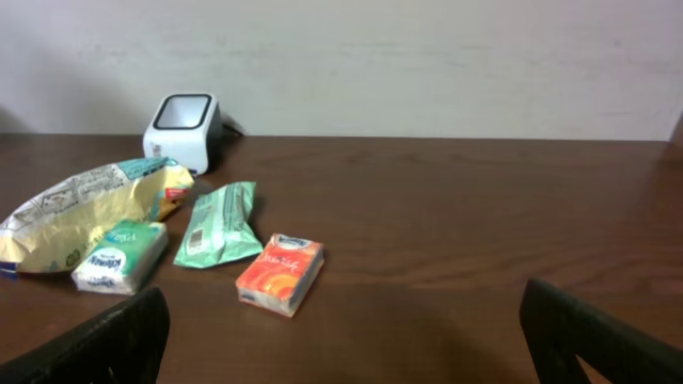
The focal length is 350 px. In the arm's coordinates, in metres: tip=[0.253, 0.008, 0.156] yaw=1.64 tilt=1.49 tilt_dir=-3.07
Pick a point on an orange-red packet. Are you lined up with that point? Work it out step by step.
Orange-red packet: at (273, 283)
Where the gripper would land if lowered straight down: below the picture
Gap right in the picture ≈ -0.056 m
Gap up in the picture ≈ 0.144 m
Picture right, in the arm's axes = (cos(yaw), sin(yaw)) = (cos(1.64), sin(1.64)) = (-0.069, 0.998)
Picture up, in the arm's axes = (-sin(yaw), cos(yaw)) = (-0.998, -0.069)
Move = gap right * picture right + gap up * picture up = -0.056 * (-0.069, 0.998) + 0.144 * (-0.998, -0.069) = (-0.140, -0.066) m
New position = tip + move = (0.253, 0.008) + (-0.140, -0.066) = (0.113, -0.058) m
Distance to move = sqrt((-0.140)^2 + (-0.066)^2) = 0.155 m
Lined up (within 0.02 m)? 0.155 >= 0.02, so no
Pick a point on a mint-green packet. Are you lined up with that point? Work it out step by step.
Mint-green packet: at (219, 240)
Where the gripper would land if lowered straight down: below the picture
Gap right in the picture ≈ -0.117 m
Gap up in the picture ≈ 0.197 m
Picture right, in the arm's axes = (cos(yaw), sin(yaw)) = (cos(1.64), sin(1.64)) = (-0.069, 0.998)
Picture up, in the arm's axes = (-sin(yaw), cos(yaw)) = (-0.998, -0.069)
Move = gap right * picture right + gap up * picture up = -0.117 * (-0.069, 0.998) + 0.197 * (-0.998, -0.069) = (-0.189, -0.130) m
New position = tip + move = (0.253, 0.008) + (-0.189, -0.130) = (0.064, -0.122) m
Distance to move = sqrt((-0.189)^2 + (-0.130)^2) = 0.229 m
Lined up (within 0.02 m)? 0.229 >= 0.02, so no
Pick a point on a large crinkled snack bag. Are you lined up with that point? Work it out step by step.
Large crinkled snack bag: at (133, 190)
Where the gripper would land if lowered straight down: below the picture
Gap right in the picture ≈ -0.216 m
Gap up in the picture ≈ 0.243 m
Picture right, in the arm's axes = (cos(yaw), sin(yaw)) = (cos(1.64), sin(1.64)) = (-0.069, 0.998)
Picture up, in the arm's axes = (-sin(yaw), cos(yaw)) = (-0.998, -0.069)
Move = gap right * picture right + gap up * picture up = -0.216 * (-0.069, 0.998) + 0.243 * (-0.998, -0.069) = (-0.228, -0.232) m
New position = tip + move = (0.253, 0.008) + (-0.228, -0.232) = (0.025, -0.224) m
Distance to move = sqrt((-0.228)^2 + (-0.232)^2) = 0.325 m
Lined up (within 0.02 m)? 0.325 >= 0.02, so no
